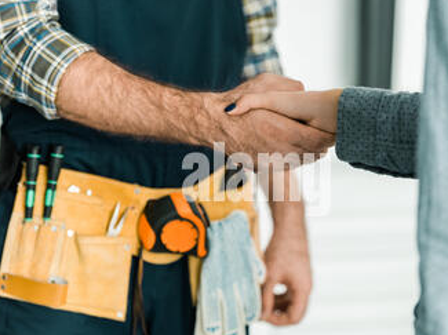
narrower than 0.03 metres, the orange and black tool? Yes or no?
No

The leather tool pouch at x=86, y=244 — depth?
About 1.29 metres

How far from the work glove at x=228, y=288 is the orange and black tool at x=174, y=226?
About 0.12 metres

Work out how far the screwdriver at x=53, y=179 is from the camera's viewpoint.
About 1.27 metres

